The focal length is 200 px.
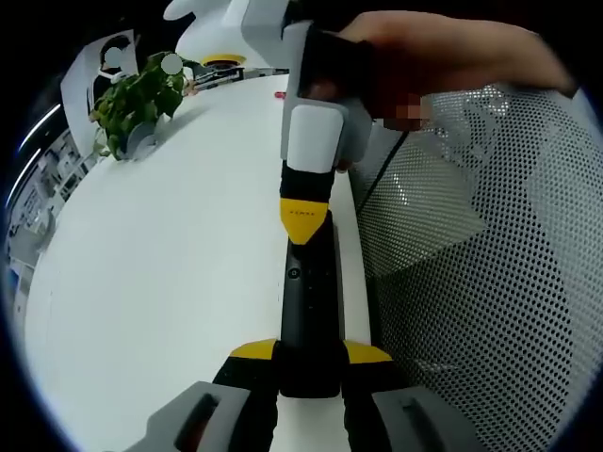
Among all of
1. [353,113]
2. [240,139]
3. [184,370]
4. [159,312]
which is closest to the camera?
[353,113]

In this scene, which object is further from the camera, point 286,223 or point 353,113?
point 286,223

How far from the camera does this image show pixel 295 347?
0.10 meters

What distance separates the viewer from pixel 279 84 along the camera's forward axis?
0.68 meters

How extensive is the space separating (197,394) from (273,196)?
0.640 ft

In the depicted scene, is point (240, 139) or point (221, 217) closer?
point (221, 217)

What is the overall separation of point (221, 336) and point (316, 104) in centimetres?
15.6

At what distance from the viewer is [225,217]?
196mm

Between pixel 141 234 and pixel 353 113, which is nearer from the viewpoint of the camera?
pixel 353 113

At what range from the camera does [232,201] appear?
20.9cm

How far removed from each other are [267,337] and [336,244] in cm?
9.5

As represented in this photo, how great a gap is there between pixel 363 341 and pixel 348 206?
12.8cm

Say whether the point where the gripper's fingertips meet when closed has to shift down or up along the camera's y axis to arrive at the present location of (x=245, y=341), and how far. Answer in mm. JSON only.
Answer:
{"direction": "down", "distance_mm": 21}

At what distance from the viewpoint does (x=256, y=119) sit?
374 millimetres

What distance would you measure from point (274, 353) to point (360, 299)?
0.08 meters

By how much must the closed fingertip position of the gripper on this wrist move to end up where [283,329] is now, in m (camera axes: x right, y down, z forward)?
(-0.014, 0.001, -0.016)

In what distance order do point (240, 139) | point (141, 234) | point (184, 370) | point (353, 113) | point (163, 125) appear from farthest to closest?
point (163, 125) → point (240, 139) → point (141, 234) → point (184, 370) → point (353, 113)

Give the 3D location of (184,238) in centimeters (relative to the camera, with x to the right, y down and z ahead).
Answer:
(-13.6, -0.3, 18.1)

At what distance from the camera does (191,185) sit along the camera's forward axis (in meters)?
0.23

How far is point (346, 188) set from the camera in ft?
0.70

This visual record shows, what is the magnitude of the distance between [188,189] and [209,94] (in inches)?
36.98

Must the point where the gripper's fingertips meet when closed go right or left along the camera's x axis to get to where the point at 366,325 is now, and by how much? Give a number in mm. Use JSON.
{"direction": "right", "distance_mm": 42}

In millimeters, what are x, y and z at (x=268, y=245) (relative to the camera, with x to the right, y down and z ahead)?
(-38, 3, 174)

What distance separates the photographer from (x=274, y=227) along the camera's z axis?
18.6cm

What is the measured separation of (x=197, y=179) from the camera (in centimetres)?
24.3

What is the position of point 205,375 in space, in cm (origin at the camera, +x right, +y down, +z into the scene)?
(-7.9, 9.9, 10.7)

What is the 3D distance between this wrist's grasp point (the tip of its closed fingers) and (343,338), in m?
0.03
